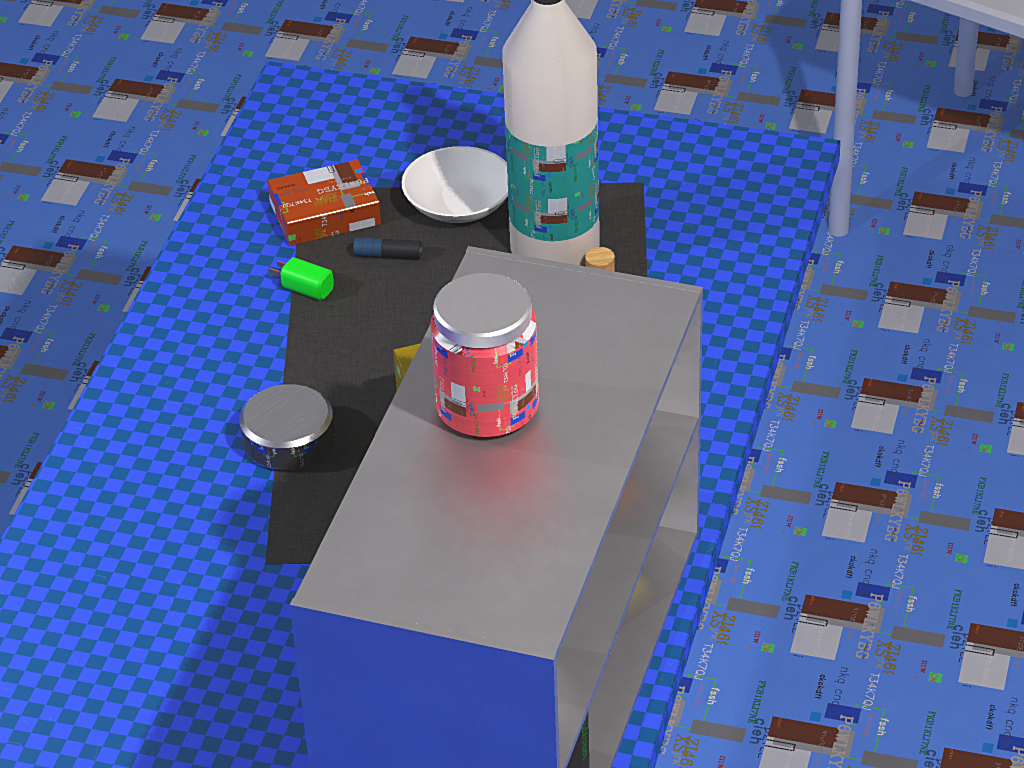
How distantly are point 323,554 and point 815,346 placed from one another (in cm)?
183.9

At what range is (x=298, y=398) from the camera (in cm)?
265.8

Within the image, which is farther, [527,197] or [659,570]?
[527,197]

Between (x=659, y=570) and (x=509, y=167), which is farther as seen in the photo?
(x=509, y=167)

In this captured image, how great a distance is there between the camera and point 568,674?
225.1 centimetres

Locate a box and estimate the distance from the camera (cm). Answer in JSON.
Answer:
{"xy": [324, 202], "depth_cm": 287.7}

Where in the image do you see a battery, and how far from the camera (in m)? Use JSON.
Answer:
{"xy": [387, 248], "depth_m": 2.844}

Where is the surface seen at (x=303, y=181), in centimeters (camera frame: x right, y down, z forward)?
(-20.8, -20.2, 290.2)

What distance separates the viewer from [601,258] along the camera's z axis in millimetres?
2814

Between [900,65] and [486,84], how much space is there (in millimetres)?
622

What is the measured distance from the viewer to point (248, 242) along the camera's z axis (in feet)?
9.456

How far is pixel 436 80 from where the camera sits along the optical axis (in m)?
4.377

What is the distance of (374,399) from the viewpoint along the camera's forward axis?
2706 millimetres

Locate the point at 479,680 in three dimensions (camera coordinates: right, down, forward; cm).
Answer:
(-2.4, 21.5, 211.6)

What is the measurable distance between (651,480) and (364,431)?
36.8 cm

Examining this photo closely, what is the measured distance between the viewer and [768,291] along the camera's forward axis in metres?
2.802

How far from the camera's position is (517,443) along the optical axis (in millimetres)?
2243

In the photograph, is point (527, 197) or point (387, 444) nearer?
point (387, 444)

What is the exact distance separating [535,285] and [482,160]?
57.1 cm
